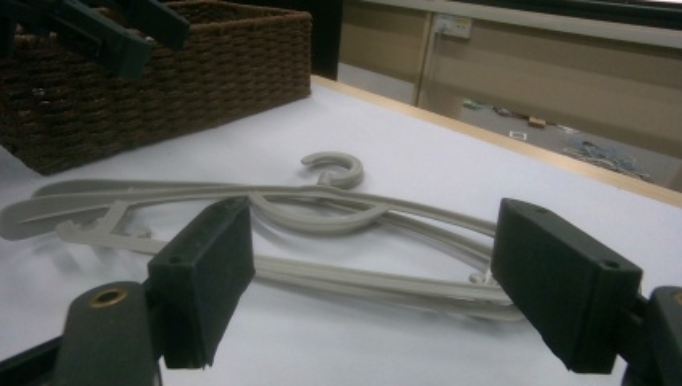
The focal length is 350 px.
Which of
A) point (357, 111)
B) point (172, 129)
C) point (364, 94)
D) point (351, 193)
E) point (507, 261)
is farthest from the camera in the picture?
point (364, 94)

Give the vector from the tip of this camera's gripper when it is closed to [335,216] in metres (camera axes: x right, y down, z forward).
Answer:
(-0.013, 0.014, 0.199)

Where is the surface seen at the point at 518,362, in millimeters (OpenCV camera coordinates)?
(104, 100, 203)

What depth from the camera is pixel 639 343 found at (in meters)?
0.06

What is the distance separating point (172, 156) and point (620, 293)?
40.5 centimetres

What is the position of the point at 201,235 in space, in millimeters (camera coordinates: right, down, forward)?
(-30, 9, 76)

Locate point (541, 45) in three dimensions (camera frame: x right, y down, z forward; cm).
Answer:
(80.5, -59.0, 139.3)

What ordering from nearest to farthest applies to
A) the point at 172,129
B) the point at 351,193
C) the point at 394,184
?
the point at 351,193
the point at 394,184
the point at 172,129

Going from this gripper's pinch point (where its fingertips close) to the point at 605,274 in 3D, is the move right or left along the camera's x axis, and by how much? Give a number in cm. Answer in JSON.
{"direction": "right", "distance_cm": 4.2}

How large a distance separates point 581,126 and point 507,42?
1.519 feet

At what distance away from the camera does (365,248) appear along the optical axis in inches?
10.99

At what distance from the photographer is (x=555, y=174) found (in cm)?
39.9

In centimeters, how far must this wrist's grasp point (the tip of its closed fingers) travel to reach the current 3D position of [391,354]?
12.9

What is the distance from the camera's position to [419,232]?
0.964 feet

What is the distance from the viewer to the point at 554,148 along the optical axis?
6.700ft

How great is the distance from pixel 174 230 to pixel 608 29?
1508mm

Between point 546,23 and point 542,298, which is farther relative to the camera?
point 546,23

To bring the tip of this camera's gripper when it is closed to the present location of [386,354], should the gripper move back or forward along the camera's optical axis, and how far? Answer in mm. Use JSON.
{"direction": "forward", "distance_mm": 92}

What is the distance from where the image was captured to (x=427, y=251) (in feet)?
0.92

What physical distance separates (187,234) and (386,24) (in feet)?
6.41

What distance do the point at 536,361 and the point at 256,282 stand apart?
18.2 centimetres

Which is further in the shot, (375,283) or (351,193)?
(351,193)

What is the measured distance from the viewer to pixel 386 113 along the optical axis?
1.738ft

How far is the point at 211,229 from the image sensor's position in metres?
0.08

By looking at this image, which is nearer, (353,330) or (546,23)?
(353,330)

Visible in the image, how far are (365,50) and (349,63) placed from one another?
0.474 feet

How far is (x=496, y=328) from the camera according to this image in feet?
0.73
